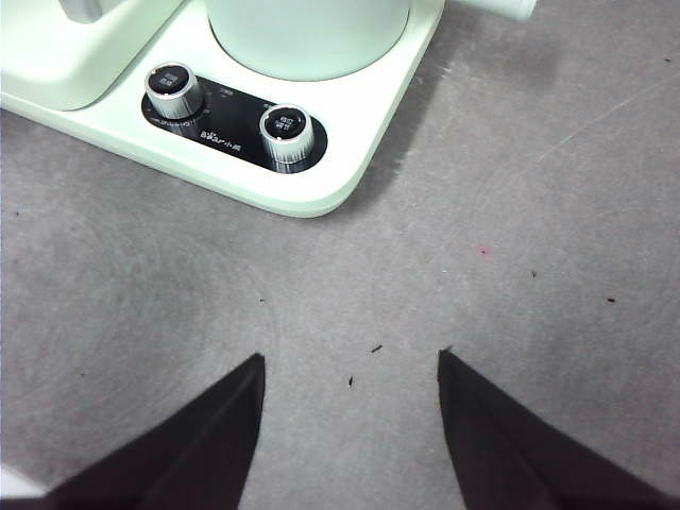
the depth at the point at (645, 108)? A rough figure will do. about 16 in
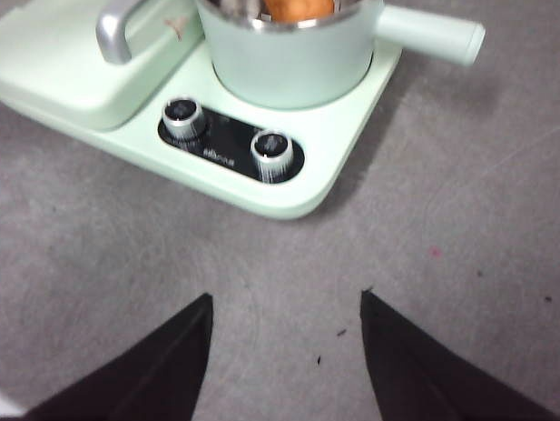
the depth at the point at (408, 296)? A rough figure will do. about 13 in
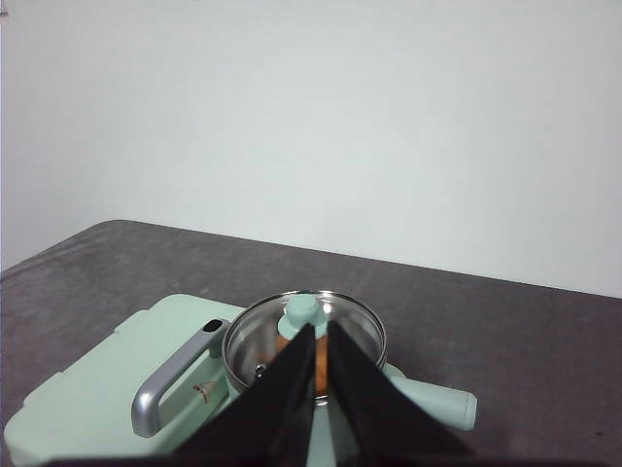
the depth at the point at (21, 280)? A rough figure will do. about 33 in
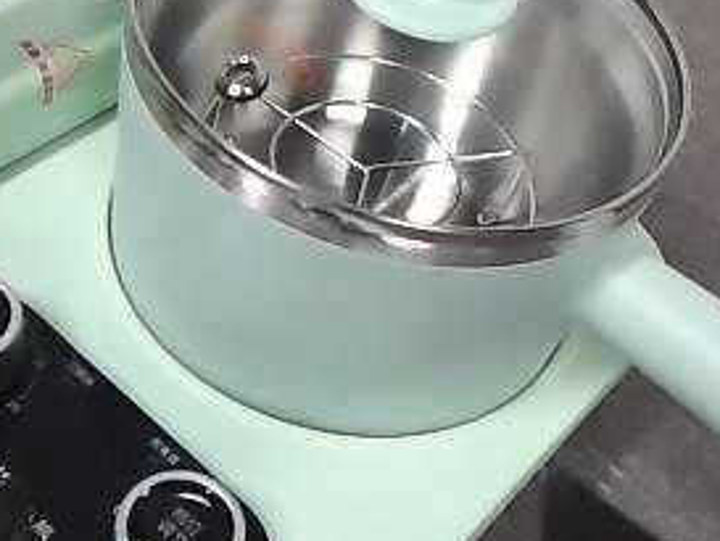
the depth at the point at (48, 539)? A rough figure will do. about 12 in
